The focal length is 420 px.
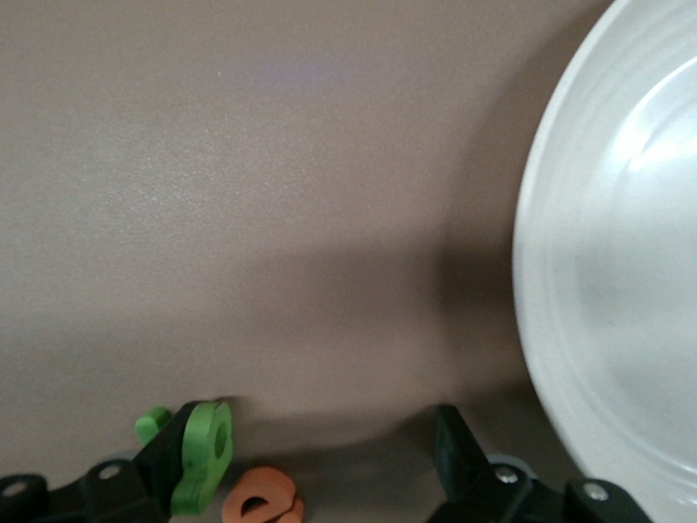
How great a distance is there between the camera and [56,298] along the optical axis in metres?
0.14

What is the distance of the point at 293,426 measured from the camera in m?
0.15

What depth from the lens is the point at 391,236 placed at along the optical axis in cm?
14.0

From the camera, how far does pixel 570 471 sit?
0.14 meters

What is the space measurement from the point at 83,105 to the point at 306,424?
13.1 cm

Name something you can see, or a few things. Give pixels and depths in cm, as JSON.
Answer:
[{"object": "green letter", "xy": [204, 453], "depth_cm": 12.8}]

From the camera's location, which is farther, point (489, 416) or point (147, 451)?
point (489, 416)

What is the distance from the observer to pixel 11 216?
142mm

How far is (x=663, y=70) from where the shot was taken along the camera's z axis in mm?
127

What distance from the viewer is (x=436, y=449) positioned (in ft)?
0.48

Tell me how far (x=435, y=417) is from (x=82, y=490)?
103 millimetres

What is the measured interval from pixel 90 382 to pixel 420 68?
0.15 m

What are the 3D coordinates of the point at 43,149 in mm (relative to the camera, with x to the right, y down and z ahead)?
(-103, -38, 140)

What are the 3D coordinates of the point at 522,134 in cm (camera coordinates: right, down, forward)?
(5.5, -4.2, 13.6)

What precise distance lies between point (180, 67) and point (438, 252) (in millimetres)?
104

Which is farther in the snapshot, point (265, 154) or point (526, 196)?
point (265, 154)

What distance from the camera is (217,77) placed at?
13.7cm
